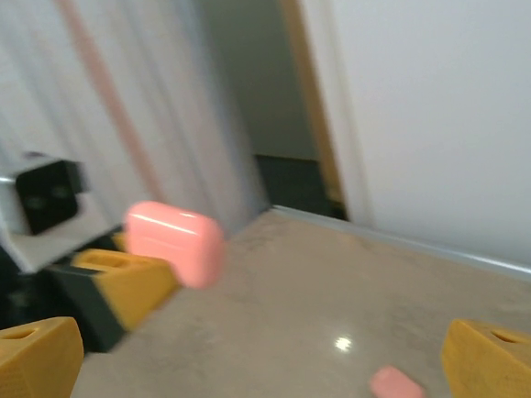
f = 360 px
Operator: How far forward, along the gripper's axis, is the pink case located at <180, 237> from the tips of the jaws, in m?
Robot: 0.094 meters
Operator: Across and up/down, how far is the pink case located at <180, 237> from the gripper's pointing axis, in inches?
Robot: 1.7 inches left and 0.9 inches down
